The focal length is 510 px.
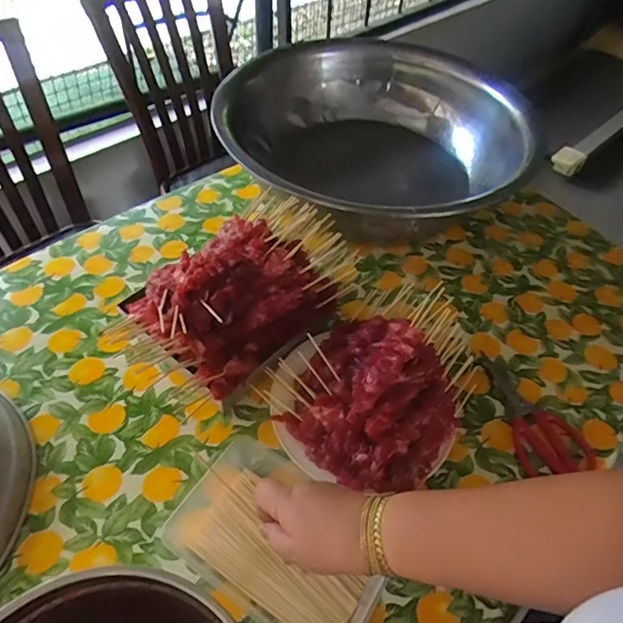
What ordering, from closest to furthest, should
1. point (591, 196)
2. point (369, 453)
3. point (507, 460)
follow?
point (369, 453) < point (507, 460) < point (591, 196)

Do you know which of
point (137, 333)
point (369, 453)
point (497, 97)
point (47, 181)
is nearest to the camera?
point (369, 453)

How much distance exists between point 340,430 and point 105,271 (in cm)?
50.1

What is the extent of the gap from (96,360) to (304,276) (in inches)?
12.92

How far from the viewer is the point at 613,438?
2.368 ft

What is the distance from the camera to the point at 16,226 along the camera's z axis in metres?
1.288

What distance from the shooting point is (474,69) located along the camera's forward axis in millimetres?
1053

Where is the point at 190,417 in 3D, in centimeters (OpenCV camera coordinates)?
(-16.4, 14.4, 68.9)

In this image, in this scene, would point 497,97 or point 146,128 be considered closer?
point 497,97

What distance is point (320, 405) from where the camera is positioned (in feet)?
2.129

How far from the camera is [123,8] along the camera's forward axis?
1262 mm

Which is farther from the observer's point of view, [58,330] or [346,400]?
[58,330]

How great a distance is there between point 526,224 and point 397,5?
1.658 metres

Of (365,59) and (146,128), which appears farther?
(146,128)

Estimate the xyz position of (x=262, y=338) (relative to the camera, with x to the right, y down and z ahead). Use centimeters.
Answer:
(-6.7, 3.7, 69.5)

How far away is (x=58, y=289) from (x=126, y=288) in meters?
0.110

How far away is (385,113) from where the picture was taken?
1142 mm

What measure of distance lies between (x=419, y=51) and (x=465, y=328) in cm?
65.6

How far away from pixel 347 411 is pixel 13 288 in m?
0.590

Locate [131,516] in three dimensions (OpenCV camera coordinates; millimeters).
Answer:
(-217, 246, 608)

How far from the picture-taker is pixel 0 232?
4.145ft

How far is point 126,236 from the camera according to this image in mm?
929

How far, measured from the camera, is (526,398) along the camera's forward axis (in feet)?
2.485
